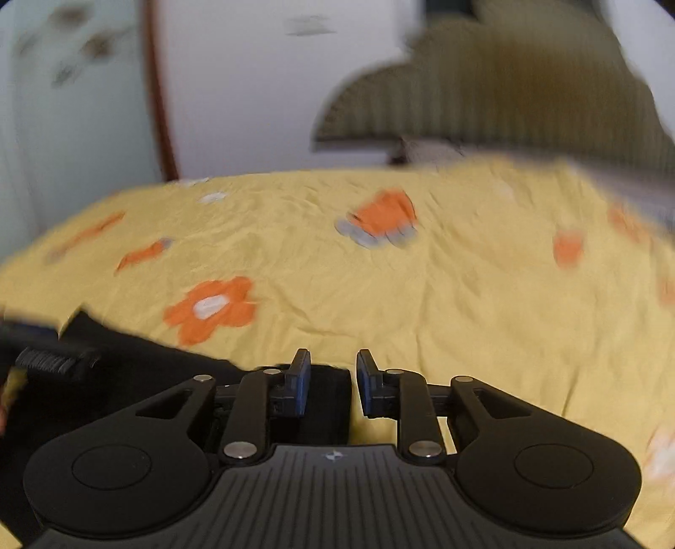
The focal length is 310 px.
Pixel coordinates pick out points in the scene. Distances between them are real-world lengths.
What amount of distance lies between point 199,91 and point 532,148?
4.752 feet

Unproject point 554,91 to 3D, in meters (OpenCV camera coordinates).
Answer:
(0.905, -0.801, 0.902)

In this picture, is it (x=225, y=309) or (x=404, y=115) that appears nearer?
(x=225, y=309)

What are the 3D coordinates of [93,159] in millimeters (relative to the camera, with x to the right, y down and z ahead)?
(-898, -469, 864)

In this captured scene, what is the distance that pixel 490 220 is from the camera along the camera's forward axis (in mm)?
390

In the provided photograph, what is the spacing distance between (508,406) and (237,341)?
206mm

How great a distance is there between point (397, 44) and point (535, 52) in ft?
1.893

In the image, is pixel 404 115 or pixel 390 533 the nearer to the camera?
pixel 390 533

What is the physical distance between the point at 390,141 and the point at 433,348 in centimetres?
114.7

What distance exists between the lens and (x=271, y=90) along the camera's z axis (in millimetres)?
1114

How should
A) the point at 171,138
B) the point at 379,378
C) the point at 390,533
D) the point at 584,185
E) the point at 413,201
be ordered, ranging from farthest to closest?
the point at 171,138
the point at 584,185
the point at 413,201
the point at 379,378
the point at 390,533

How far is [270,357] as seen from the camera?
22.5 centimetres

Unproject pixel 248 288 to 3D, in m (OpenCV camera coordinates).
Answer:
(-0.082, 0.003, 0.297)

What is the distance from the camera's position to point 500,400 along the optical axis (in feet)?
0.257

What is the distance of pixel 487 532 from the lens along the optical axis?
0.034 meters

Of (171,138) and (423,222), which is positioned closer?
(423,222)

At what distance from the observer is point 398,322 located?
245 mm

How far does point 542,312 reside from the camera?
23.4 cm

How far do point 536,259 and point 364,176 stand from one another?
1.267 ft

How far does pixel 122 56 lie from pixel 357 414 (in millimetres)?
1563

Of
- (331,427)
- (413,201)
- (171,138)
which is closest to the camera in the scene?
(331,427)

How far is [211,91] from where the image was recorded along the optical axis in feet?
3.679

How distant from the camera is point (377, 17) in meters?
0.922
